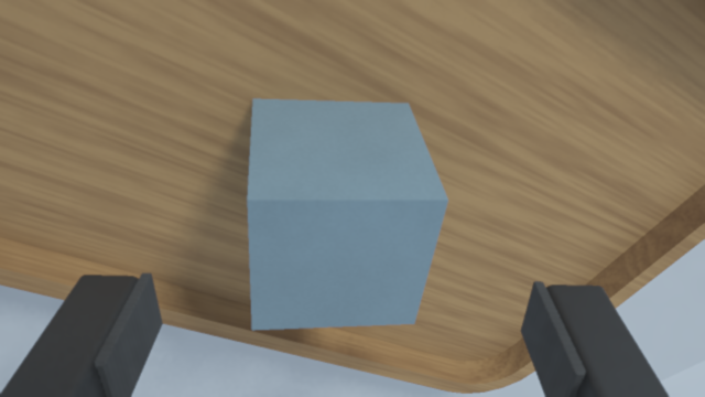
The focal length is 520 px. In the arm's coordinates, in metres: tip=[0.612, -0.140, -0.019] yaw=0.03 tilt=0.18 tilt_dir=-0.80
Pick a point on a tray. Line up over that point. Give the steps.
Tray: at (490, 96)
Where the gripper would land: (339, 278)
Offset right in the image ≈ 0.041 m
Offset up in the image ≈ 0.021 m
Image right, in the arm's axes = (cos(yaw), sin(yaw)) = (cos(0.03), sin(0.03)) = (1.000, 0.030)
Image up, in the arm's axes = (-sin(yaw), cos(yaw)) = (-0.030, 1.000)
Move = offset right × image right + offset up × image up = 0.041 × (1.000, 0.030) + 0.021 × (-0.030, 1.000) = (0.040, 0.022) m
New position = tip + move = (0.612, -0.140) + (0.040, 0.022) = (0.652, -0.118) m
Distance to move = √(0.040² + 0.022²) = 0.046 m
Lined up to begin with (within 0.02 m)? 0.046 ≥ 0.02, so no
